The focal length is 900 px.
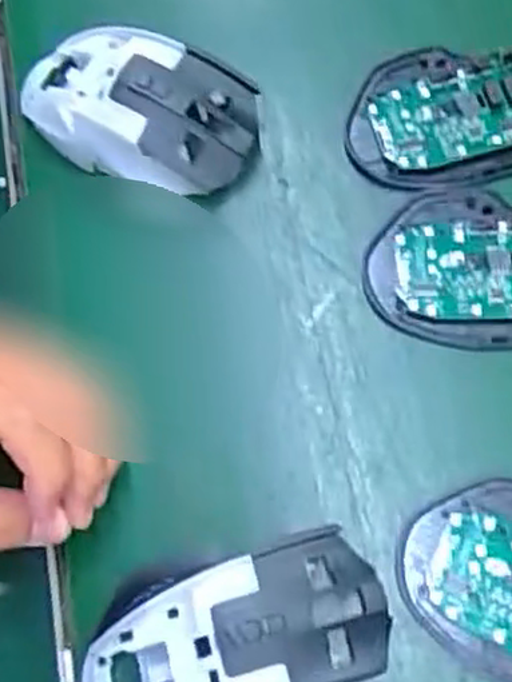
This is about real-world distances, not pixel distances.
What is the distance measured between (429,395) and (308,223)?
95 mm

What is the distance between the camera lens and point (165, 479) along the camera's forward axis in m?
0.379

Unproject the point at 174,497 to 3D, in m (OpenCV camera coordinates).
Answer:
(-0.033, 0.064, 0.376)

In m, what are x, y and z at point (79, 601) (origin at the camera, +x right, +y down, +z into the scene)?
(-0.070, 0.104, 0.368)

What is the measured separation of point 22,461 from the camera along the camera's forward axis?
1.011ft

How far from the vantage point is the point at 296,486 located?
1.209 feet

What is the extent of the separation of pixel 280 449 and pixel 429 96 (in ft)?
0.577

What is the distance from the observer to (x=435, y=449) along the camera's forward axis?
36.8cm

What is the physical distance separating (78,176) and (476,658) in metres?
0.275

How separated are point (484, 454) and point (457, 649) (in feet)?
0.252

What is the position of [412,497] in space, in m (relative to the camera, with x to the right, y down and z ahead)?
(0.063, 0.063, 0.362)

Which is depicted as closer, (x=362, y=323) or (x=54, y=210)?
(x=362, y=323)

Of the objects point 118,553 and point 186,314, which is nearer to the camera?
point 118,553

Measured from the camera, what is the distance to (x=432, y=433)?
0.371m

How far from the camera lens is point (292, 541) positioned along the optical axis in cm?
33.9

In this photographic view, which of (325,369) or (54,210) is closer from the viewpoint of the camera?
(325,369)

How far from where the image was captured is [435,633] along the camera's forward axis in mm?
344

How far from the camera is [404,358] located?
1.249ft

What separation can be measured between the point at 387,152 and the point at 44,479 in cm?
20.8

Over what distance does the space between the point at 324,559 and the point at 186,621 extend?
0.055m

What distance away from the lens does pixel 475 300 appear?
14.89 inches
